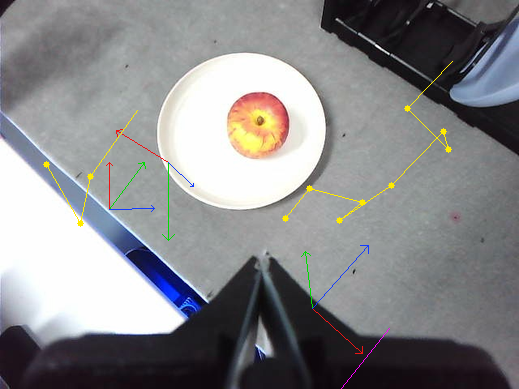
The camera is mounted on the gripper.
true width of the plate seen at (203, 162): 0.204 metres.
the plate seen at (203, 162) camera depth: 0.446 metres.
